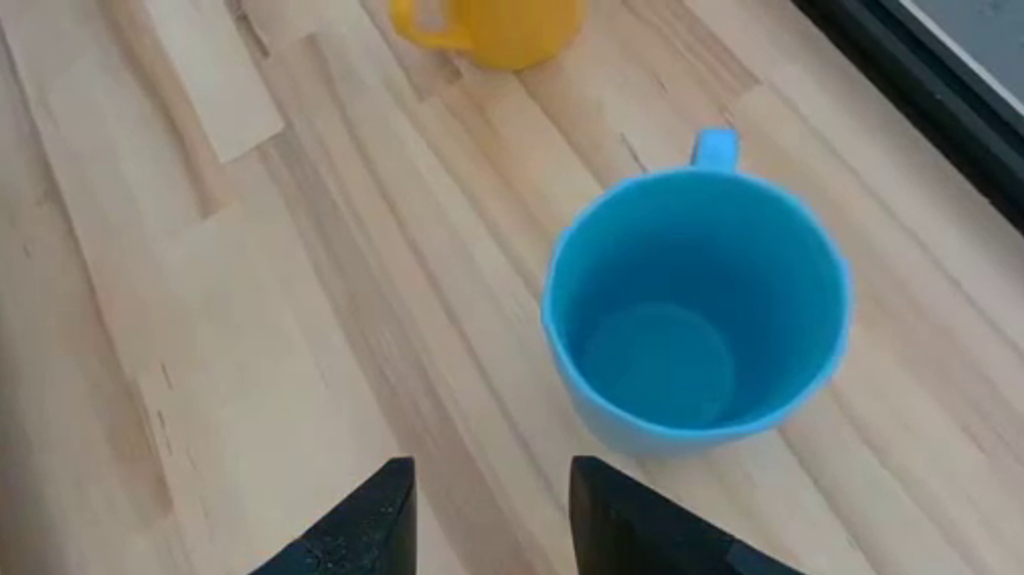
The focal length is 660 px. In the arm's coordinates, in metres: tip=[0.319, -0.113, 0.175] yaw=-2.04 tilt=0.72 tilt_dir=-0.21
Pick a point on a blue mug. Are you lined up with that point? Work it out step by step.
Blue mug: pixel (699, 304)
Where the gripper would land if lowered straight down: (556, 552)
Gap right in the picture ≈ 0.066 m
Gap up in the picture ≈ 0.098 m
Picture right, in the arm's axes = (cos(yaw), sin(yaw)) = (cos(-2.04), sin(-2.04)) = (-0.452, -0.892)
Picture up, in the arm's axes = (-sin(yaw), cos(yaw)) = (0.892, -0.452)
Move = gap right * picture right + gap up * picture up = 0.066 * (-0.452, -0.892) + 0.098 * (0.892, -0.452) = (0.058, -0.103) m
New position = tip + move = (0.319, -0.113) + (0.058, -0.103) = (0.377, -0.216) m
Distance to move = sqrt(0.058^2 + (-0.103)^2) = 0.118 m
Lined up (within 0.02 m)? 0.118 >= 0.02, so no
